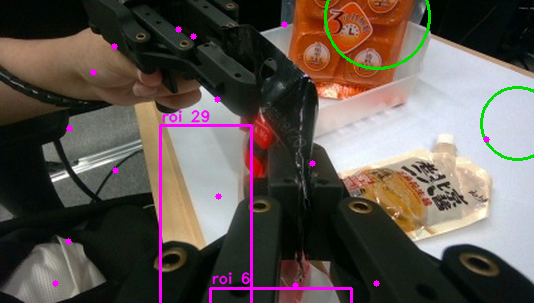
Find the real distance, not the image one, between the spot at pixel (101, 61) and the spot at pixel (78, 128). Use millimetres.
1607 mm.

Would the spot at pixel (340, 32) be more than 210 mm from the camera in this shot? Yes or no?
Yes.

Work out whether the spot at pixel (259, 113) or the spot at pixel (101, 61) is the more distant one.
The spot at pixel (101, 61).

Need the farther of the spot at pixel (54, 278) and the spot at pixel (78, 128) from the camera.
The spot at pixel (78, 128).

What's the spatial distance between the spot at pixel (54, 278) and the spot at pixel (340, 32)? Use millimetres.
420 mm.

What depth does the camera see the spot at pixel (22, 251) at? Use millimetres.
275 mm.

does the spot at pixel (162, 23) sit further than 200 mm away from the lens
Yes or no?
No.

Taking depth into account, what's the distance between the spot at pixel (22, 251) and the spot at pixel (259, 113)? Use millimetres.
315 mm.

